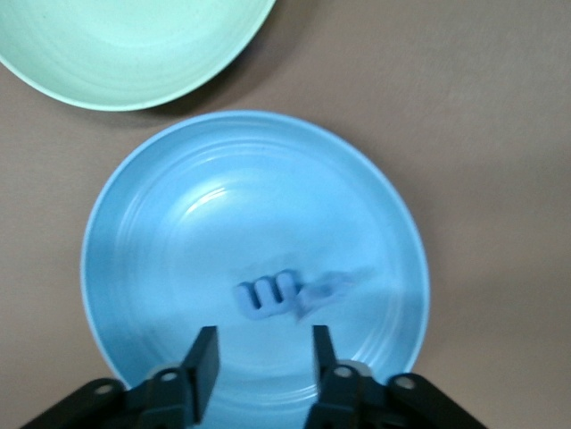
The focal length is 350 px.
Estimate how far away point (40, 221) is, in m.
0.235
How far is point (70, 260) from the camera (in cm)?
23.6
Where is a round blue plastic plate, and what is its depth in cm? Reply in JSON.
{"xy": [161, 232], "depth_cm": 21.1}
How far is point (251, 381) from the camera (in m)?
0.215
